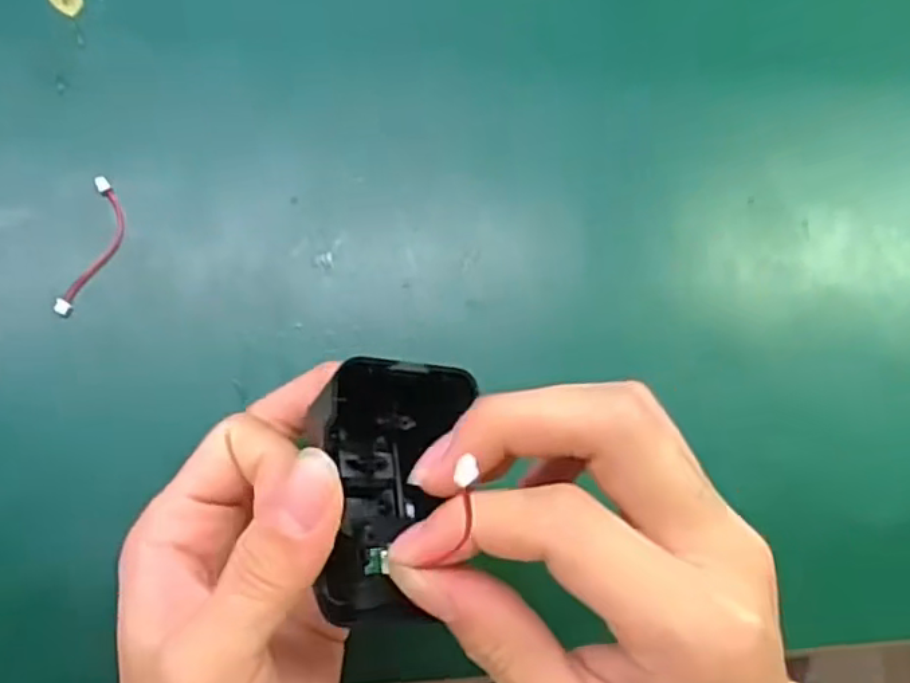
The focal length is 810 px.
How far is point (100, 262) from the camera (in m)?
0.292
